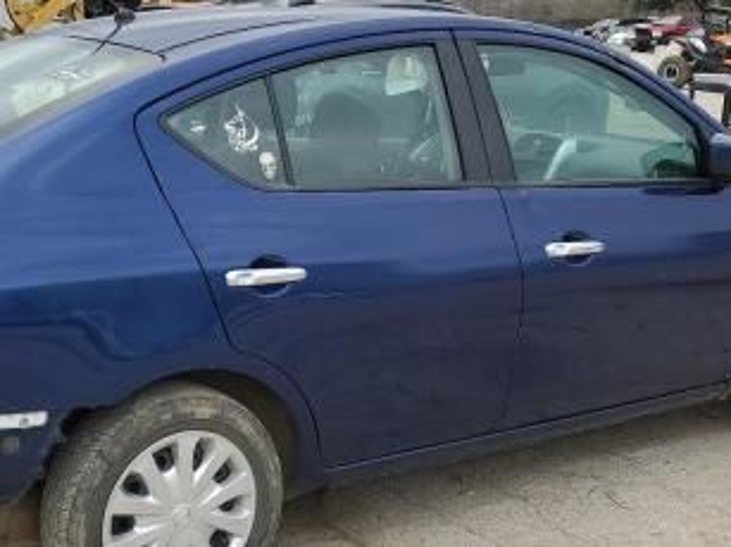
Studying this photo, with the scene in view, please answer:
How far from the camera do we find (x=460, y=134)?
12.2ft

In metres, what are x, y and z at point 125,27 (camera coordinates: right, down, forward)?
(-0.74, -0.76, 3.74)

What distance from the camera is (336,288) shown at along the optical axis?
327 cm

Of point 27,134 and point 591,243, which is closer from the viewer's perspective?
point 27,134

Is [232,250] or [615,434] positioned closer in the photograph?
[232,250]

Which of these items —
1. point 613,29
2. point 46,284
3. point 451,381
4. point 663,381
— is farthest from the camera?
point 613,29

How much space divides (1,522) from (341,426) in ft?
3.19

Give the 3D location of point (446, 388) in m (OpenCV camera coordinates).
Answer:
(0.24, 0.34, 3.61)

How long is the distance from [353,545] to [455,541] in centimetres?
32

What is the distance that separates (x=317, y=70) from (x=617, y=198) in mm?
1155

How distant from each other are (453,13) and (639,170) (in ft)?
2.73

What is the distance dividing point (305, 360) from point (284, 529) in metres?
0.84

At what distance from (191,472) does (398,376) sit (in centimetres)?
69

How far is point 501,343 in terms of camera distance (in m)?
3.68

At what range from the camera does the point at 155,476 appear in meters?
3.05

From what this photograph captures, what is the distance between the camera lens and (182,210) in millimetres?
3052

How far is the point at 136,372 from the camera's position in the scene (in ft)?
9.63

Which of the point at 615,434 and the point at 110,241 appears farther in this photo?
the point at 615,434

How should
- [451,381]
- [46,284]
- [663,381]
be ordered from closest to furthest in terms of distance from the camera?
[46,284], [451,381], [663,381]

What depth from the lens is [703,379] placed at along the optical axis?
445 cm

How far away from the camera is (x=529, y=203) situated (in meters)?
3.76

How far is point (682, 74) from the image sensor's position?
26.0 meters

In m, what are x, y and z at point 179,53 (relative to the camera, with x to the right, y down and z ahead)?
(-0.51, -0.60, 3.32)
